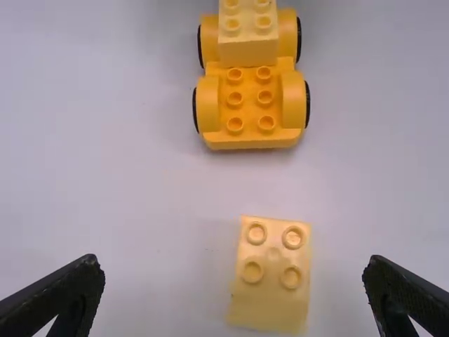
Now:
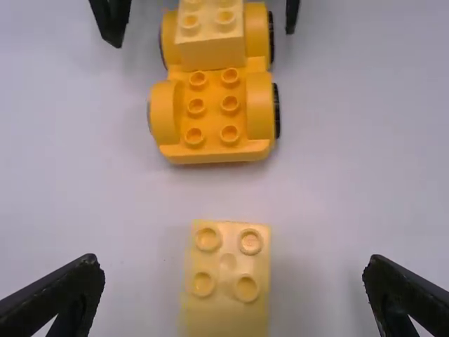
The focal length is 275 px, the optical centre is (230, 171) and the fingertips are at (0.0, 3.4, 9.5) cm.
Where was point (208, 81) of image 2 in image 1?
[243, 77]
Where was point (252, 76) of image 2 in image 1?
[286, 74]
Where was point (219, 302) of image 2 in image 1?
[267, 289]
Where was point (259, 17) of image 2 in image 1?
[289, 22]
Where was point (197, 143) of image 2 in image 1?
[238, 131]
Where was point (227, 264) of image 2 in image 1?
[274, 256]
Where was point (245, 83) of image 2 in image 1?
[280, 80]
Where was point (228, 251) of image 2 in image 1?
[274, 245]
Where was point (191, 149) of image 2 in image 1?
[232, 136]
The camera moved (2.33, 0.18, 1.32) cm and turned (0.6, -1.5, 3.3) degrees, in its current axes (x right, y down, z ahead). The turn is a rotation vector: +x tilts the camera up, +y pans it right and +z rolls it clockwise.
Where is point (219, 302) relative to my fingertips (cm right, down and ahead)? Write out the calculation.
Same point in image 1: (267, 289)
Lens distortion: small
With the camera's turn undone = (267, 289) rotated by (-0.6, 1.5, -3.3) degrees = (281, 290)
Parallax in x = 281 - 219 = 62 px
Pixels from centre = 281 - 230 = 51 px
Depth = (focal length × move right - pixels from centre × move ahead) / parallax = (275 × 2.33 - 51 × 1.32) / 62 = (640.75 - 67.32) / 62 = 573.43 / 62 = 9.2 cm
Right of the camera = (x - centre x) × depth / focal length = (219 - 230) × 9.2 / 275 = -0.4 cm
Down from the camera = (y - centre y) × depth / focal length = (302 - 171) × 9.2 / 275 = 4.4 cm
From the fingertips = (right, down, depth) - fingertips = (-0.4, 4.4, 9.2) - (0.0, 3.4, 9.5) = (-0.4, 1.0, -0.3) cm
Between the fingers? yes
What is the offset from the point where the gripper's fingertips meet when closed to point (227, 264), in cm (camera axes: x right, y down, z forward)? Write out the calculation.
Same point in image 1: (274, 256)
Lens distortion: small
With the camera's turn undone = (274, 256) rotated by (-0.6, 1.5, -3.3) degrees = (287, 257)
Parallax in x = 287 - 227 = 60 px
Pixels from centre = 287 - 230 = 57 px
Depth = (focal length × move right - pixels from centre × move ahead) / parallax = (275 × 2.33 - 57 × 1.32) / 60 = (640.75 - 75.24) / 60 = 565.51 / 60 = 9.4 cm
Right of the camera = (x - centre x) × depth / focal length = (227 - 230) × 9.4 / 275 = -0.1 cm
Down from the camera = (y - centre y) × depth / focal length = (264 - 171) × 9.4 / 275 = 3.2 cm
From the fingertips = (right, down, depth) - fingertips = (-0.1, 3.2, 9.4) - (0.0, 3.4, 9.5) = (-0.1, -0.2, -0.1) cm
Between the fingers? yes
